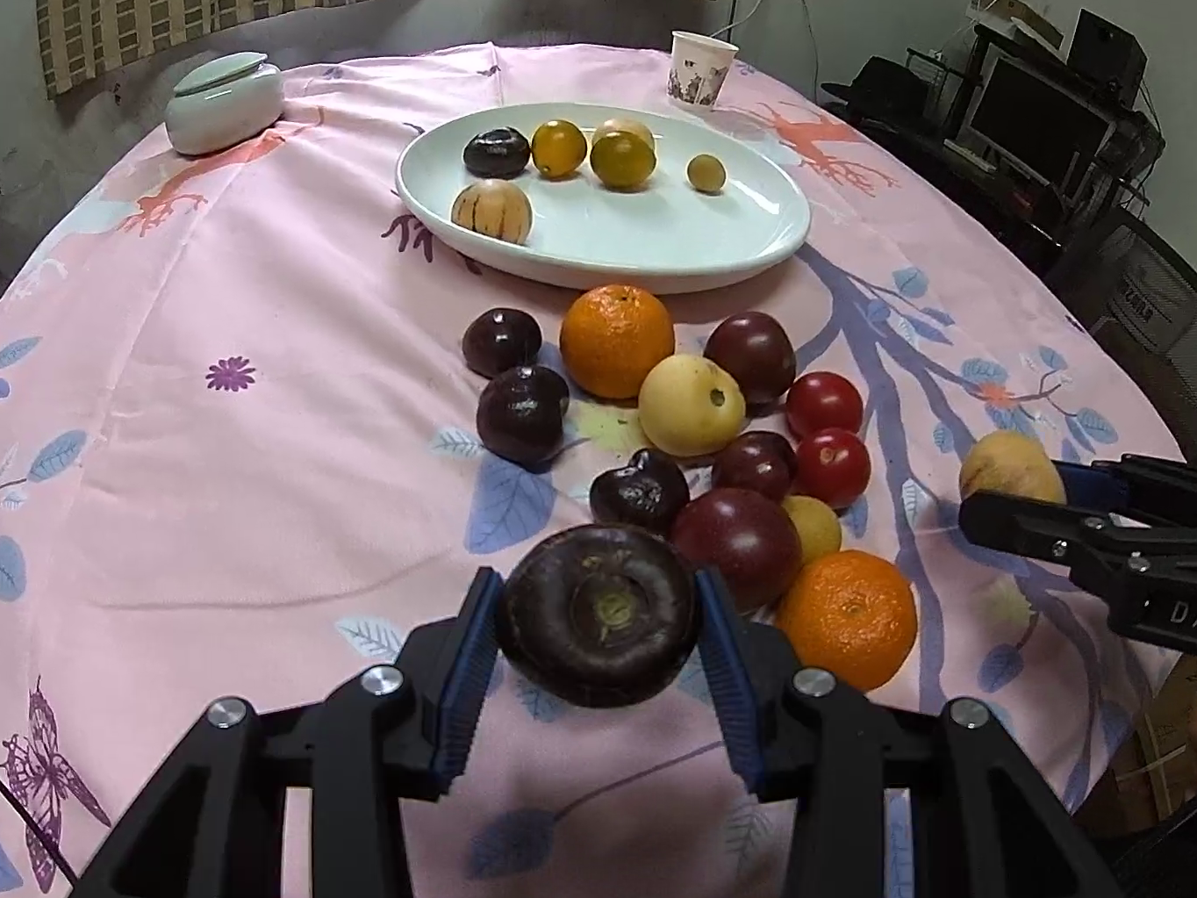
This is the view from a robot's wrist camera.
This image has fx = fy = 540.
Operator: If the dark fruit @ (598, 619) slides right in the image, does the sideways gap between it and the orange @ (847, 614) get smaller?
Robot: Yes
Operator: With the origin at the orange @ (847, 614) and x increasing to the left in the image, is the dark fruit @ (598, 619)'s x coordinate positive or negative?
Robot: Positive
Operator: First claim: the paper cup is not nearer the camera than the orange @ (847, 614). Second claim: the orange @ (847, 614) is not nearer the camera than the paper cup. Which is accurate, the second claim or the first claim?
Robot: The first claim
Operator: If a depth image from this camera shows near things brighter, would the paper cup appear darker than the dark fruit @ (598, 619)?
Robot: Yes
